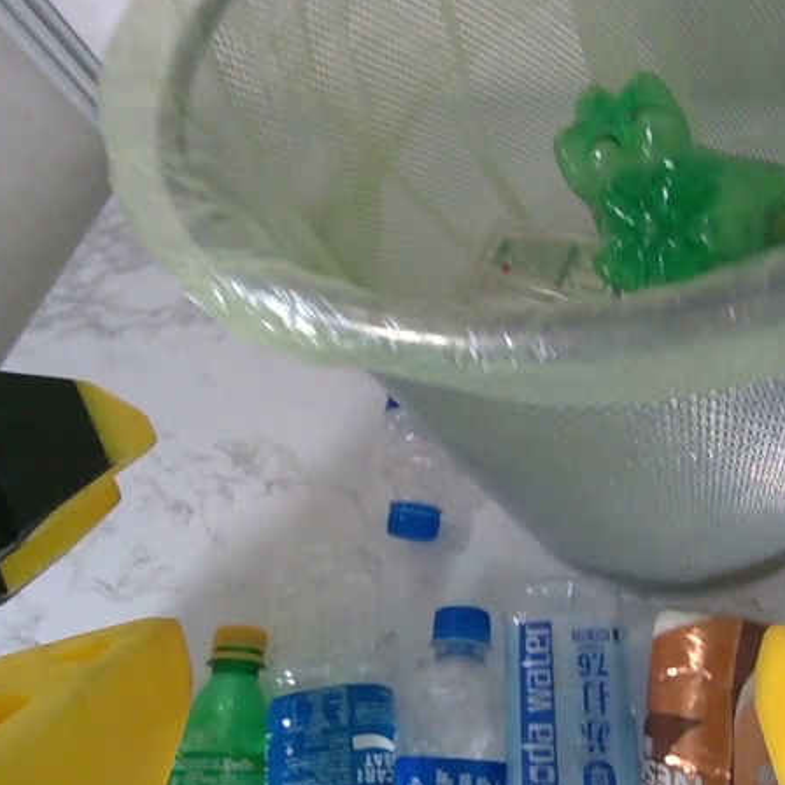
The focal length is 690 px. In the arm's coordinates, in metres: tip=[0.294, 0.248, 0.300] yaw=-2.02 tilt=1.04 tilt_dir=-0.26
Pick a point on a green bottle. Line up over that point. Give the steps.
Green bottle: pixel (218, 768)
Spot straight below the gripper: (649, 779)
Gap right in the picture ≈ -0.204 m
Gap up in the picture ≈ 0.006 m
Picture right, in the arm's axes = (cos(yaw), sin(yaw)) = (cos(-2.02), sin(-2.02)) = (-0.434, -0.901)
Picture up, in the arm's axes = (-sin(yaw), cos(yaw)) = (0.901, -0.434)
Move = gap right × picture right + gap up × picture up = -0.204 × (-0.434, -0.901) + 0.006 × (0.901, -0.434) = (0.094, 0.181) m
Goal = tip + move = (0.294, 0.248) + (0.094, 0.181) = (0.388, 0.429) m
Length of the move = √(0.094² + 0.181²) = 0.204 m
Lined up already (within 0.02 m)? 0.204 ≥ 0.02, so no
